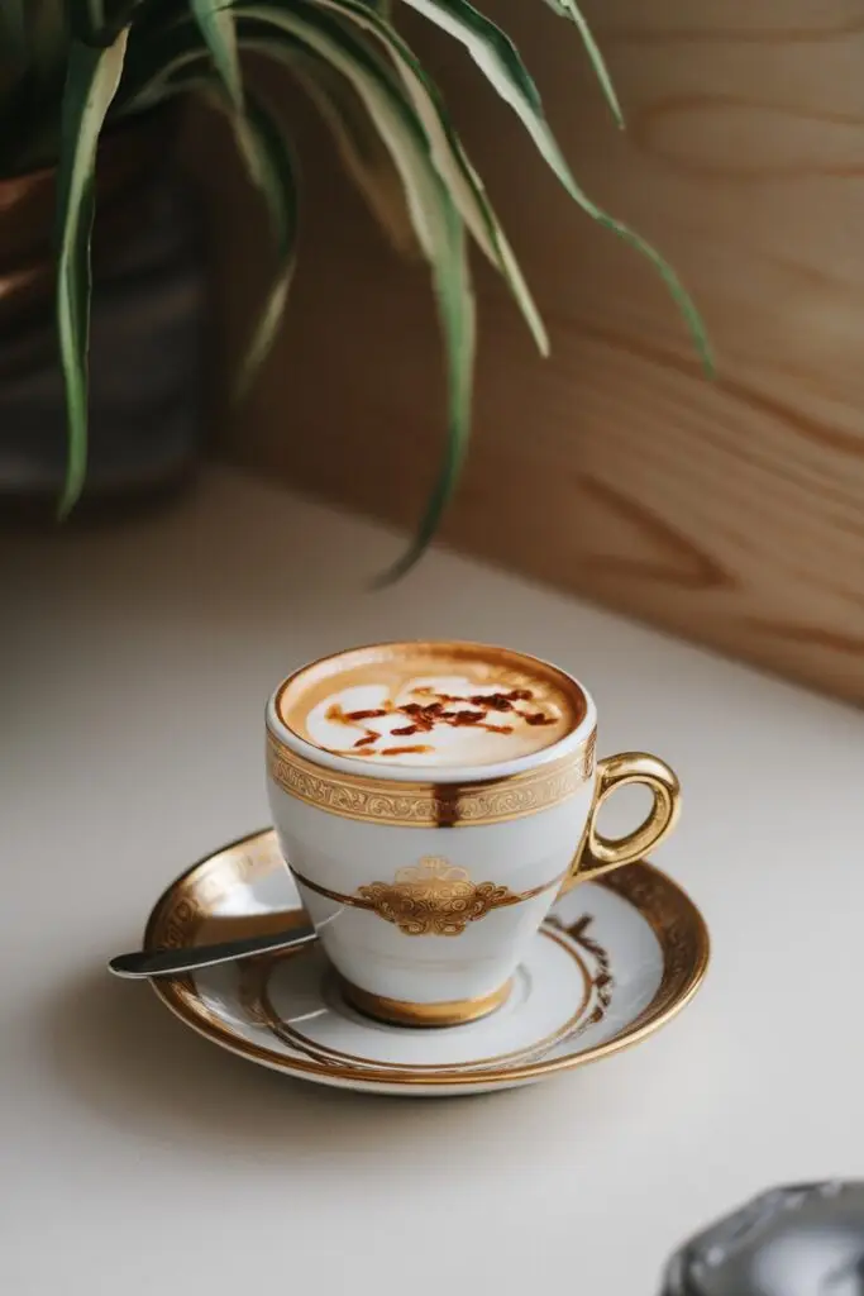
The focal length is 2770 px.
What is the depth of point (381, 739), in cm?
71.9
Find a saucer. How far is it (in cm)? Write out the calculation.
Pixel: (525, 1039)
Edges: (156, 981), (696, 989)
Size in pixels = sqrt((696 - 156)**2 + (989 - 981)**2) = 540 px
Actual size ~ 14.5 cm
Depth = focal length * actual size / size in pixels = 2770 * 14.5 / 540 = 74.4 cm
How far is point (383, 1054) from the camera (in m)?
0.719
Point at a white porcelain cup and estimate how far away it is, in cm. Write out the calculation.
Pixel: (445, 853)
Edges: (302, 892), (676, 791)
Size in pixels = sqrt((676 - 302)**2 + (892 - 791)**2) = 387 px
Actual size ~ 9.9 cm
Depth = focal length * actual size / size in pixels = 2770 * 9.9 / 387 = 70.9 cm
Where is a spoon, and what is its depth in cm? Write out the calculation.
Pixel: (206, 954)
Edges: (110, 970), (315, 935)
Size in pixels = sqrt((315 - 110)**2 + (970 - 935)**2) = 208 px
Actual size ~ 5.5 cm
Depth = focal length * actual size / size in pixels = 2770 * 5.5 / 208 = 73.2 cm
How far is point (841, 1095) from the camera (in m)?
0.718
